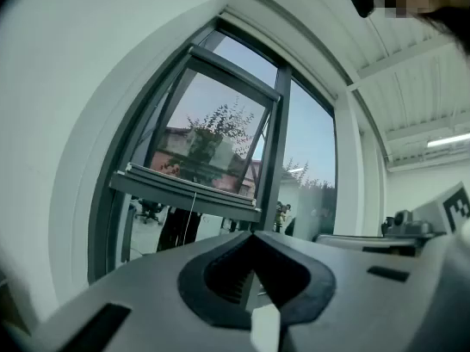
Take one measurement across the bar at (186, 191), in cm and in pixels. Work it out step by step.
Physical size ≈ 13.5 cm
Opposite edges: (182, 209), (190, 180)
Size in pixels = √((190 - 182)² + (209 - 180)²) = 30 px
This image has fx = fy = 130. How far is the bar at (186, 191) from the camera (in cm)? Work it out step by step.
Distance from the camera = focal length × physical size / size in pixels = 130 × 13.5 / 30 = 58.5 cm
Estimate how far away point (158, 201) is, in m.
0.489
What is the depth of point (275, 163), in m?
0.761
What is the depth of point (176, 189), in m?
0.530
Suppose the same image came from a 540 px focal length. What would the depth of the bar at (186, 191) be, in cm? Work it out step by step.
Distance from the camera = focal length × physical size / size in pixels = 540 × 13.5 / 30 = 243.0 cm
